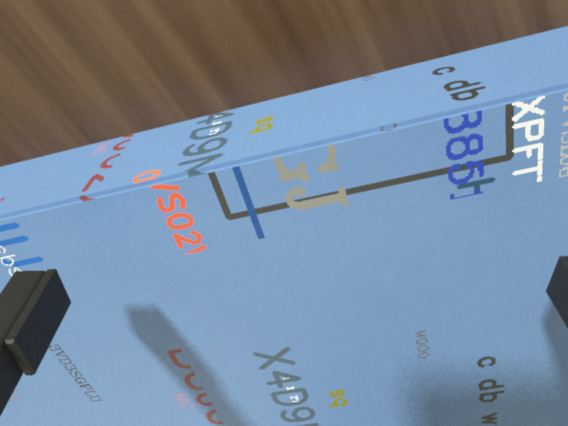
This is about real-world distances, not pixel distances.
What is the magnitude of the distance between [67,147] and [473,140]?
10.3cm

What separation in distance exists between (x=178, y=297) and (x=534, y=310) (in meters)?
0.088

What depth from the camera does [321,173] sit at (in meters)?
0.097

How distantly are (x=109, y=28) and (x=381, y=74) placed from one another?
66 millimetres

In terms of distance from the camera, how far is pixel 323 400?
0.454ft

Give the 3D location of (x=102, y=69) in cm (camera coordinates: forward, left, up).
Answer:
(11.8, 4.5, 3.5)

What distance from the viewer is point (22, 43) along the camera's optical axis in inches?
4.51

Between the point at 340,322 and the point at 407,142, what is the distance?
0.051 meters

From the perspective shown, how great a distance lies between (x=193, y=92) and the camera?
12.0 centimetres

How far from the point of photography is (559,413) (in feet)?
0.459

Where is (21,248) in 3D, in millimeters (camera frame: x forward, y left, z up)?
(109, 60, -8)

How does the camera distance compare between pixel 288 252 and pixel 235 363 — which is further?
pixel 235 363

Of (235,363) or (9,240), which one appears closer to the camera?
(9,240)

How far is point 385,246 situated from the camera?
107 mm

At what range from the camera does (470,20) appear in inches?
4.31

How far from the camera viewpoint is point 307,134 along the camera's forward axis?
97 mm

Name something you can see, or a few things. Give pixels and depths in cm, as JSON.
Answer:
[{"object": "book", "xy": [323, 248], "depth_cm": 10.7}]

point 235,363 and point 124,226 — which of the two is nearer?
point 124,226
